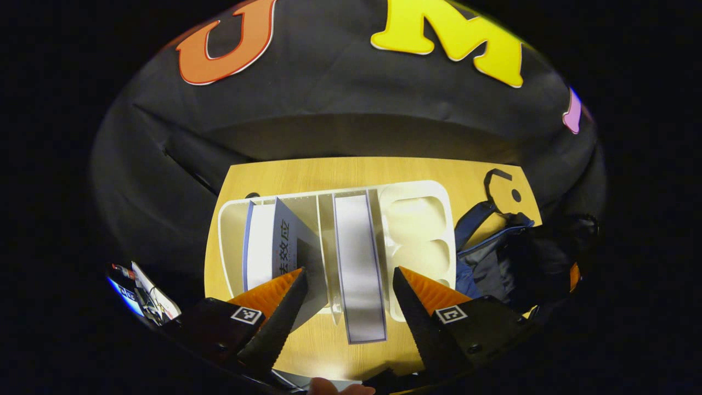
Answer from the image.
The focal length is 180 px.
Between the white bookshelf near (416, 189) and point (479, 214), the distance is 287 mm.
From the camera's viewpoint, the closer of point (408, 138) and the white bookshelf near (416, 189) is the white bookshelf near (416, 189).
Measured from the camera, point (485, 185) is 430 mm away.
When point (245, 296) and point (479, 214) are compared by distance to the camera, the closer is point (245, 296).
